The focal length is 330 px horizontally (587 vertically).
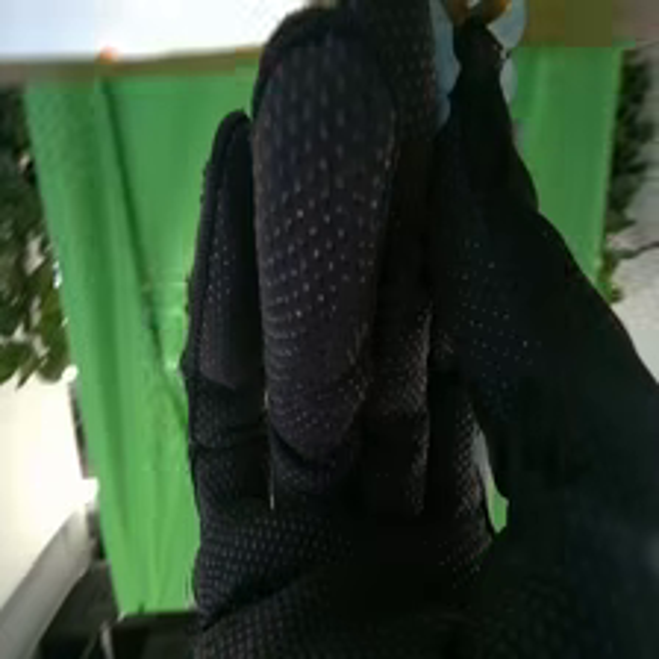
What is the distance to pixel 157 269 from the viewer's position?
1.164 meters

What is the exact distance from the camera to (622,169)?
2317mm

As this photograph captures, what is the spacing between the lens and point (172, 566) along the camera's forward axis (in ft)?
4.387

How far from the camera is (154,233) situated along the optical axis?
3.779 ft

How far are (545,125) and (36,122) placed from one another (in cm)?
167.1

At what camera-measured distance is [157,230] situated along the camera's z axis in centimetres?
115.2

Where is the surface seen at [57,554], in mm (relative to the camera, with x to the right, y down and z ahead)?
(-2270, 1054, 2715)

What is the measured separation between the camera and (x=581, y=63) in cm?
108.8

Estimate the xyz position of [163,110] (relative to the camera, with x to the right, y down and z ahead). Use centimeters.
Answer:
(-57.0, -41.0, 110.9)

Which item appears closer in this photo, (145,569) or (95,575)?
(145,569)

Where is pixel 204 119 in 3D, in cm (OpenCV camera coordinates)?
(-42.9, -39.2, 110.7)

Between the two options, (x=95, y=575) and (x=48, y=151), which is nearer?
(x=48, y=151)

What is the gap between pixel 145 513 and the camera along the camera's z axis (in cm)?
128.7

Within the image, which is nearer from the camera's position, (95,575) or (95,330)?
(95,330)

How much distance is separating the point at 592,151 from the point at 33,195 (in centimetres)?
319.9

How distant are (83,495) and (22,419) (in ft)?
2.346

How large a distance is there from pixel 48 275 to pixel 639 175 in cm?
421.4

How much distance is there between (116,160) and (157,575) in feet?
2.980

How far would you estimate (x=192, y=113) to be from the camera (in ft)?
3.634

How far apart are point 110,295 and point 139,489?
1.410 ft

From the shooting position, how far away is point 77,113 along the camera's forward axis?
1.075 meters
